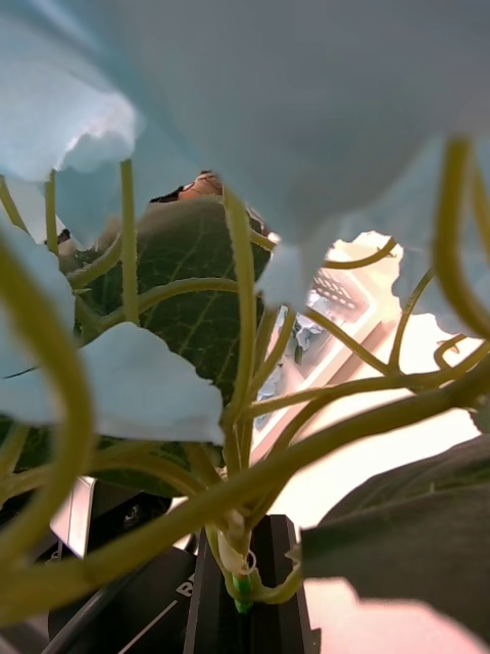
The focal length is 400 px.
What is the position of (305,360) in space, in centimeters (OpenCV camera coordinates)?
(10.4, 5.0, 63.2)

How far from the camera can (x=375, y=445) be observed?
18.67 inches

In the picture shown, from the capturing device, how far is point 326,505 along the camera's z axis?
474 millimetres

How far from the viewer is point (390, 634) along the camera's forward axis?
35.0 cm

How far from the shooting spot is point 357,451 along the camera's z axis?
487 millimetres

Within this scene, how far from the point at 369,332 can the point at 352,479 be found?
0.200m

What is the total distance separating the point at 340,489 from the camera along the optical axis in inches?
18.59

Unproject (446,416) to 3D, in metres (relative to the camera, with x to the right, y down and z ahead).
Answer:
(0.223, 0.095, 0.430)

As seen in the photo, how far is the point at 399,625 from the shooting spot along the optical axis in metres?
0.348

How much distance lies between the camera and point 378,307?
0.552 metres

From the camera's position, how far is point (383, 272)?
0.646m

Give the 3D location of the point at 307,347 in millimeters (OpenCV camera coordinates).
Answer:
(108, 31, 638)

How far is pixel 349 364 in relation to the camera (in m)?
0.581
